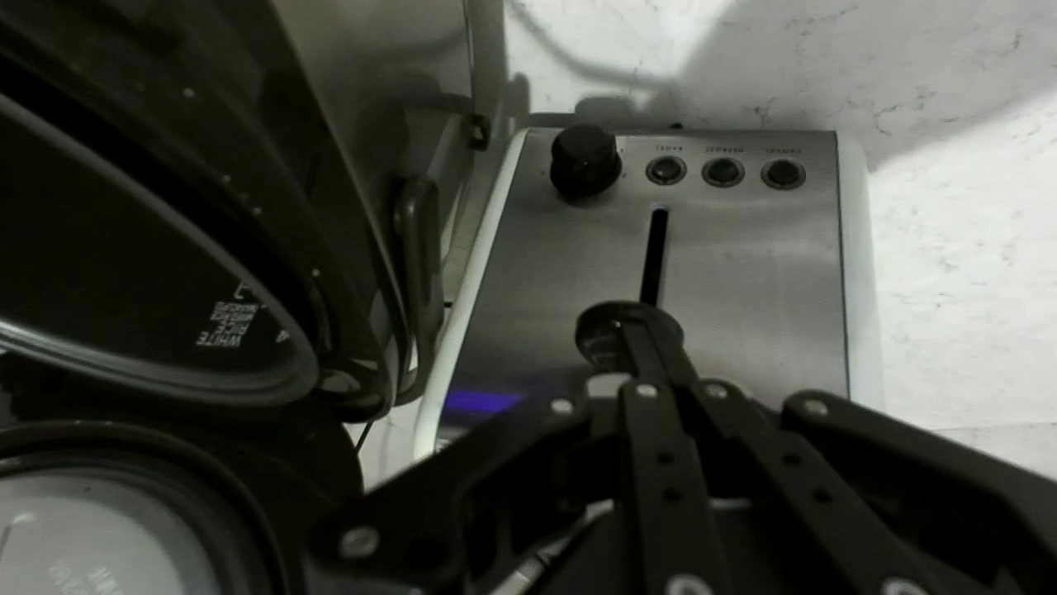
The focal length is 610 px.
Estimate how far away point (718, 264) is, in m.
0.22
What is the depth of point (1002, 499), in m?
0.09
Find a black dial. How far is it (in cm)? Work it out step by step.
Pixel: (585, 161)
Edges: (585, 124), (585, 197)
Apparent size = 197 − 124 = 73 px
True size ≈ 3.1 cm
Depth = focal length × true size / apparent size = 610 × 3.1 / 73 = 25.9 cm
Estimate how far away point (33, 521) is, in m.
0.24
